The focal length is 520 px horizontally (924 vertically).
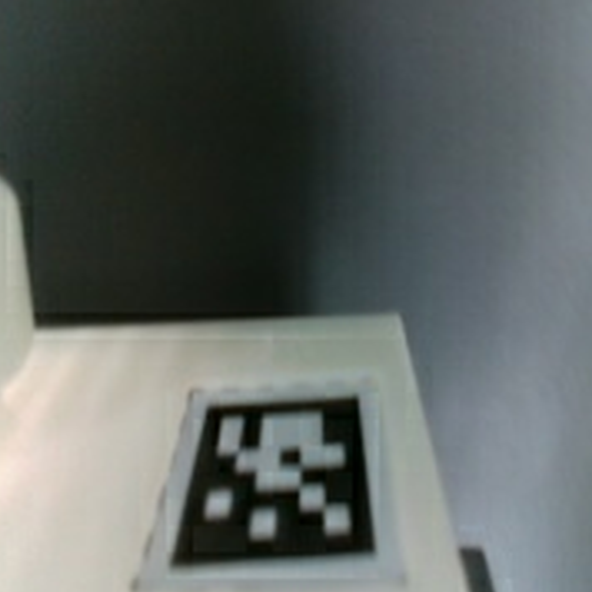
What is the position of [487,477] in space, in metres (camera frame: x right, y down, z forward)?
(0.045, 0.024, 0.120)

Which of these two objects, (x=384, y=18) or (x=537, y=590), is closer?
(x=384, y=18)

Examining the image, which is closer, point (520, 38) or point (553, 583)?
point (520, 38)

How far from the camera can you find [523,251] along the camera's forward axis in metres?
0.110

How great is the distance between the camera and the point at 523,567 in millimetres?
125

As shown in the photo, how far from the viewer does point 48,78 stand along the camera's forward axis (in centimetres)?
10.4

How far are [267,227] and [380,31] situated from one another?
3.2 cm

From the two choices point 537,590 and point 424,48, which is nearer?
point 424,48

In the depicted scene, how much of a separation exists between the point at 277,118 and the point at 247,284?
2.1 cm

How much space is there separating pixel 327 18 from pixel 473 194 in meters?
0.036

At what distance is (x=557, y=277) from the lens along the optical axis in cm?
11.1

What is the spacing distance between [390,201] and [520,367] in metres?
0.037

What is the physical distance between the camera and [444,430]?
118mm

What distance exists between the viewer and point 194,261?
111mm

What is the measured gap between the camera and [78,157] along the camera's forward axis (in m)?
0.107

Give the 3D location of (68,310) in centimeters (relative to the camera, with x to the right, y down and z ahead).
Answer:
(-4.7, 0.2, 11.3)

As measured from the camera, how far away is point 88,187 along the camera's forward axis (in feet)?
0.354

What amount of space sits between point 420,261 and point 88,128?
0.068 meters

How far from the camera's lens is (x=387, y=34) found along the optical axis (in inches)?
4.00

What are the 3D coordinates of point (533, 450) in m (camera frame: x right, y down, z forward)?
(0.055, 0.020, 0.119)

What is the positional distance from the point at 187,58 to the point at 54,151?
28mm
